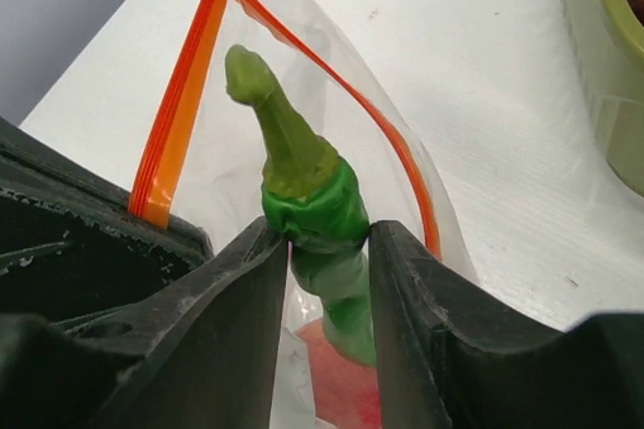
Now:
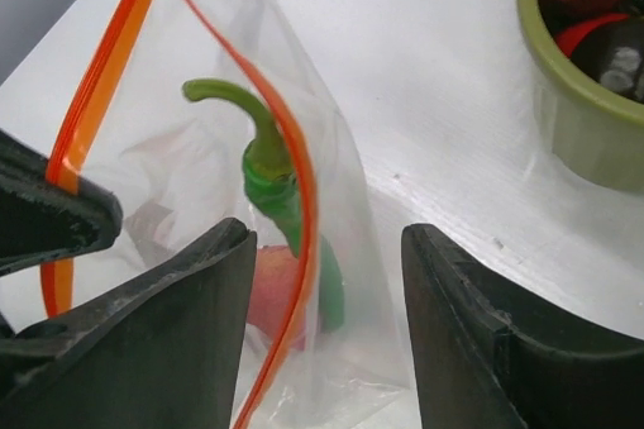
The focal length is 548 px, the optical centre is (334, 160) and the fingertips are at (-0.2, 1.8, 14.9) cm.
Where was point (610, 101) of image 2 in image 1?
out of view
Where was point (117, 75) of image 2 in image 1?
[198, 91]
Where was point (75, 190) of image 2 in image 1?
[164, 223]
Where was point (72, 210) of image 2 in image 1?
[165, 246]
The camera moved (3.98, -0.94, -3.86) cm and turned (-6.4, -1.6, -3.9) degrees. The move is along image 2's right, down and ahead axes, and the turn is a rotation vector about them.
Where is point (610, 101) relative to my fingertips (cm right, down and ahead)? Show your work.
In image 1: out of view, so can't triangulate
Depth by eye: about 23.1 cm
Right of the camera = (x - centre x) * depth / focal length = (610 - 334) * 23.1 / 548 = 11.6 cm
Down from the camera = (y - centre y) * depth / focal length = (101 - 160) * 23.1 / 548 = -2.5 cm
From the fingertips = (right, down, depth) - fingertips = (11.6, -2.5, 23.1) - (-0.2, 1.8, 14.9) = (11.8, -4.3, 8.2) cm
Between the fingers? no
